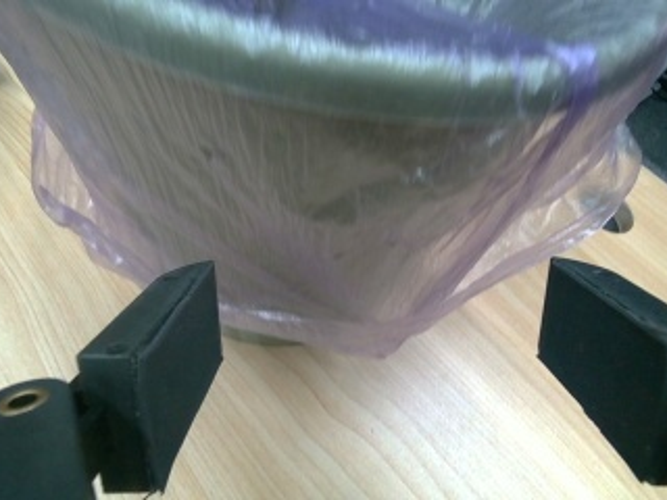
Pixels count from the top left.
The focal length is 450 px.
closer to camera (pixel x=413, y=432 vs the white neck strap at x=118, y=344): No white neck strap visible
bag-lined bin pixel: x=338, y=176
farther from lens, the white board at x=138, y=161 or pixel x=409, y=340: White board not found
